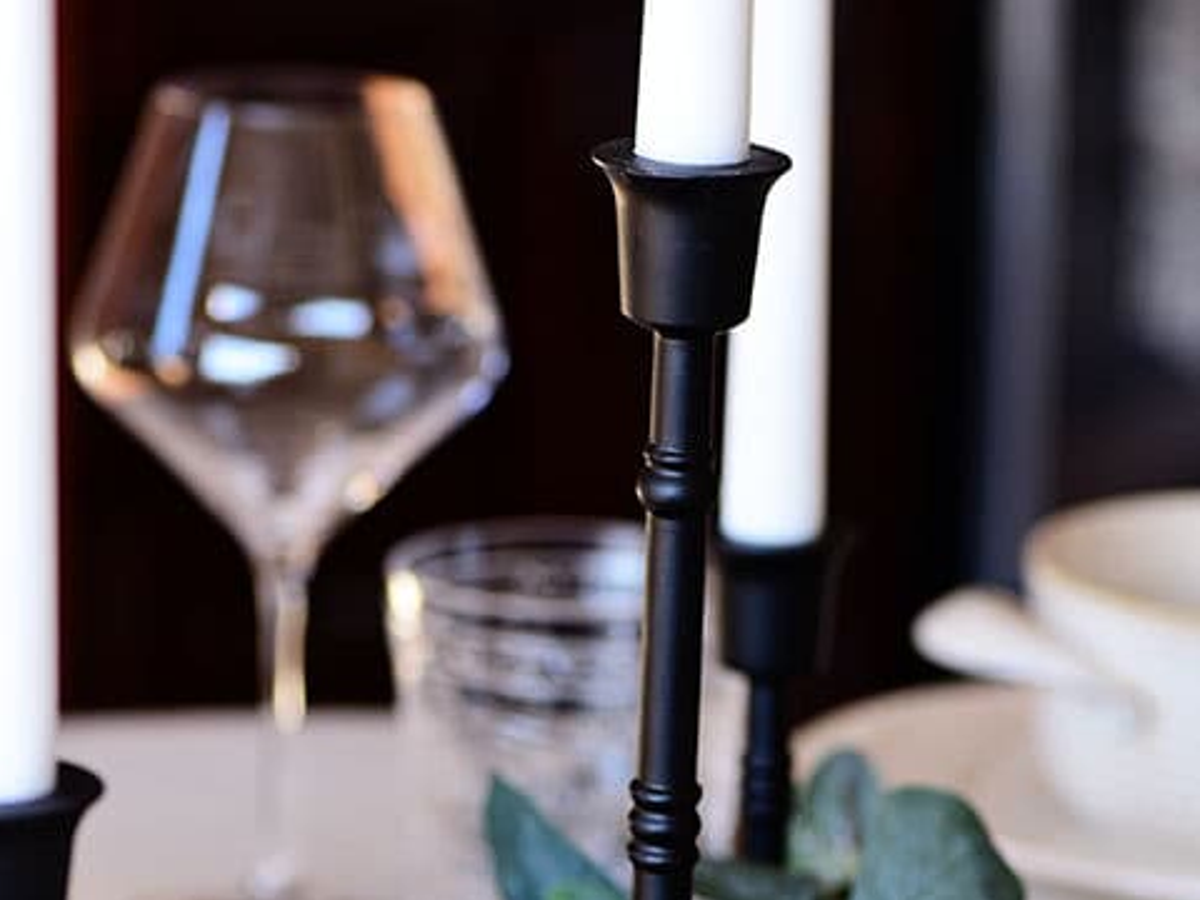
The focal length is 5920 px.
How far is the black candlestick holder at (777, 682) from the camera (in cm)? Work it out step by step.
Edges: (775, 546), (775, 866)
Physical size ≈ 7.2 cm
Size in pixels = 866 − 546 = 320 px
Depth = focal length × physical size / size in pixels = 5920 × 7.2 / 320 = 133.2 cm
